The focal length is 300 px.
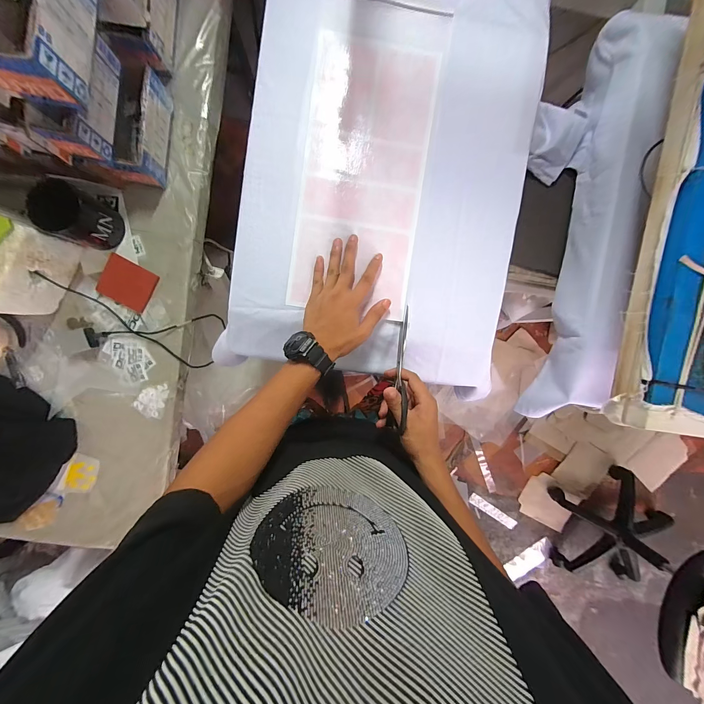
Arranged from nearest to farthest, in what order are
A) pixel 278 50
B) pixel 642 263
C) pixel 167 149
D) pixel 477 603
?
pixel 477 603 → pixel 642 263 → pixel 278 50 → pixel 167 149

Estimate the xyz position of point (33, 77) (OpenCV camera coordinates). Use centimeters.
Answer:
(-36.8, -31.6, 35.0)

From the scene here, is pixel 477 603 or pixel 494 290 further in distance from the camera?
pixel 494 290

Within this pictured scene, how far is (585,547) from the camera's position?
1.395m

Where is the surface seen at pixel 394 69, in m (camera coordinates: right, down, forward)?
(0.060, -0.400, 0.430)

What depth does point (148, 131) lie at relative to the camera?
484 millimetres

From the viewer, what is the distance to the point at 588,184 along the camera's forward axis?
510mm

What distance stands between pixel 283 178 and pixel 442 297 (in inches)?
11.38

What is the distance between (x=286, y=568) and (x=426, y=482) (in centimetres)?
22.8

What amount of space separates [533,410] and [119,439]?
769mm

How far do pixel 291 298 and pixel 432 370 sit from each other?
9.55 inches

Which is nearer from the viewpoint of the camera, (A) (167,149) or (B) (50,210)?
(B) (50,210)

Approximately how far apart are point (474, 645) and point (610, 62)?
810 mm

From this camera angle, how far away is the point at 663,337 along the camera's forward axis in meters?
0.351

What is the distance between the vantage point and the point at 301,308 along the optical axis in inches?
17.74

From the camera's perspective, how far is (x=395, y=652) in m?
0.192

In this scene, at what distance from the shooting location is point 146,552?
232mm

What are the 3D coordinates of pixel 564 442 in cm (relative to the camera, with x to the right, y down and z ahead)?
(96.9, 41.3, 138.6)

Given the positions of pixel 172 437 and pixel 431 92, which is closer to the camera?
pixel 431 92

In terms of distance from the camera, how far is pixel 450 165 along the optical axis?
443mm

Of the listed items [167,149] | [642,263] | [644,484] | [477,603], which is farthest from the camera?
[644,484]

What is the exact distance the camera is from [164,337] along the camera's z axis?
566mm

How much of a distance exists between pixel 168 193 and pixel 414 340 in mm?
515
